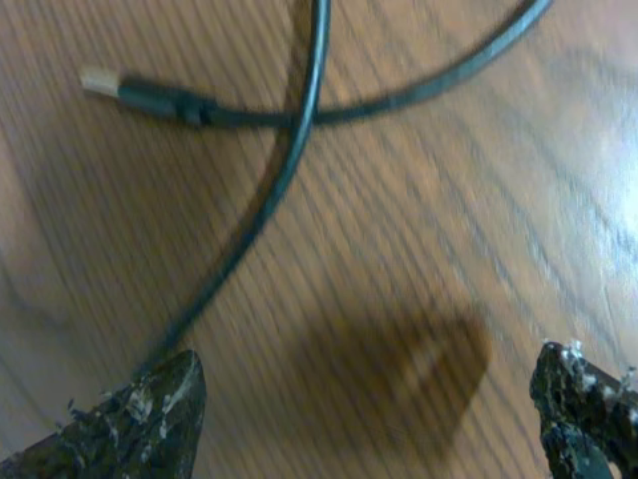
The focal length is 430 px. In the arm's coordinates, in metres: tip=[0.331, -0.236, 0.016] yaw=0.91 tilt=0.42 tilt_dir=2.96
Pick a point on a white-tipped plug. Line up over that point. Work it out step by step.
White-tipped plug: at (103, 81)
Going straight down, the gripper lands at: (381, 352)
Offset right in the image ≈ -0.088 m
Offset up in the image ≈ 0.081 m
Image right, in the arm's axes = (cos(yaw), sin(yaw)) = (cos(0.91), sin(0.91)) = (0.614, 0.790)
Image up, in the arm's axes = (-sin(yaw), cos(yaw)) = (-0.790, 0.614)
Move = offset right * image right + offset up * image up = -0.088 * (0.614, 0.790) + 0.081 * (-0.790, 0.614) = (-0.118, -0.020) m
New position = tip + move = (0.331, -0.236) + (-0.118, -0.020) = (0.213, -0.256) m
Length of the move = sqrt((-0.118)^2 + (-0.020)^2) = 0.120 m
Lined up already (within 0.02 m)? 0.120 >= 0.02, so no
